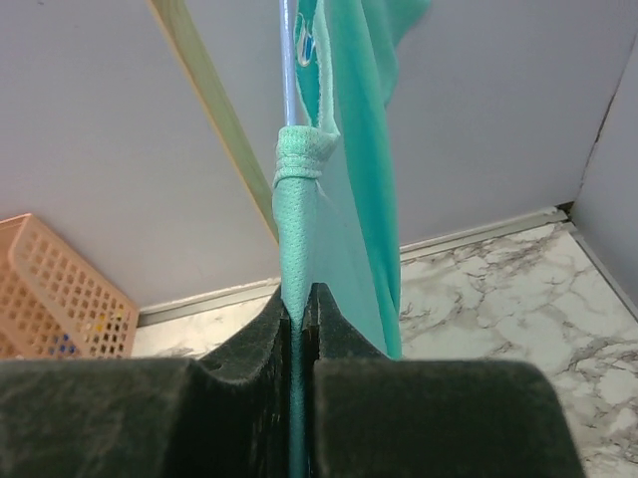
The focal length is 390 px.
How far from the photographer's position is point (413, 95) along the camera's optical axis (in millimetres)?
504

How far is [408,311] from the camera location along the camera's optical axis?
0.630 metres

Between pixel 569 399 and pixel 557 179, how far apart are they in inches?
13.89

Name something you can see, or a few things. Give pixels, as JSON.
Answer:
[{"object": "t-shirt", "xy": [344, 199]}, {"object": "hanger", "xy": [287, 60]}]

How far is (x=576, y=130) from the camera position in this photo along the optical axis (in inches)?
22.90

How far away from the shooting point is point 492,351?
560 mm

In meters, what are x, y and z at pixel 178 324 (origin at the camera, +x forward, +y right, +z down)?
(0.714, -0.259, 0.152)

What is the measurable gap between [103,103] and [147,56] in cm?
8.3

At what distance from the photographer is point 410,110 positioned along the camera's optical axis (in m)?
0.519

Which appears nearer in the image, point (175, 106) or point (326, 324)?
point (326, 324)

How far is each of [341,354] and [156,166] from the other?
1.704 ft

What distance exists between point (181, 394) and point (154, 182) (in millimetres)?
571

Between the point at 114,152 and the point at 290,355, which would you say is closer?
the point at 290,355

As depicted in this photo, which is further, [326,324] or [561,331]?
[561,331]

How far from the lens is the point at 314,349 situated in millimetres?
87

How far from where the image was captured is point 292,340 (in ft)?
0.309

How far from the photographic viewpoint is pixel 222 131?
1.236ft

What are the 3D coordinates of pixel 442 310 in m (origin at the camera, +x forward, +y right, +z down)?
(0.617, 0.191, 0.109)
